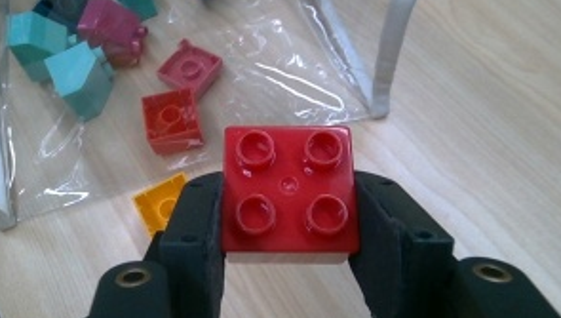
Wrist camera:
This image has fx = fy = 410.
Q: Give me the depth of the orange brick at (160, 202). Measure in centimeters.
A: 22.1
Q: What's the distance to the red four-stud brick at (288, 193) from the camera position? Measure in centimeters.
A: 9.8
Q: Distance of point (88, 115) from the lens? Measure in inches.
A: 10.3
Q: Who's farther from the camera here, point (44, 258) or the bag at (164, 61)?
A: bag at (164, 61)
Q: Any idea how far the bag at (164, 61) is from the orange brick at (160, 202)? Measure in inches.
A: 4.4
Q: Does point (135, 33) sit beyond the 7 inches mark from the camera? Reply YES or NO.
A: YES
